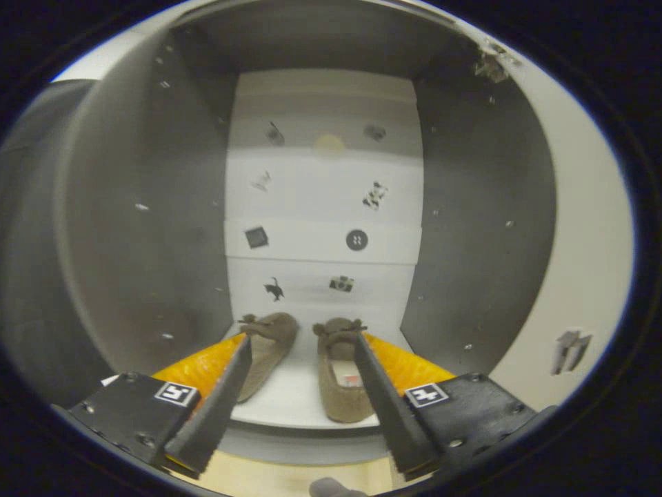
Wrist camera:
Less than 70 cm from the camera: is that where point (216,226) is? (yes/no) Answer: yes
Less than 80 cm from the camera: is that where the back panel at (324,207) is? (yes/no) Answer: yes
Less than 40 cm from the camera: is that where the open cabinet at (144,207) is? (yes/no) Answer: yes
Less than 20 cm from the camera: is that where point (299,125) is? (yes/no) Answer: no
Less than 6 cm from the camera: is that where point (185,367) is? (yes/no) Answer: no
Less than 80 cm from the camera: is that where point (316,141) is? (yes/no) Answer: yes
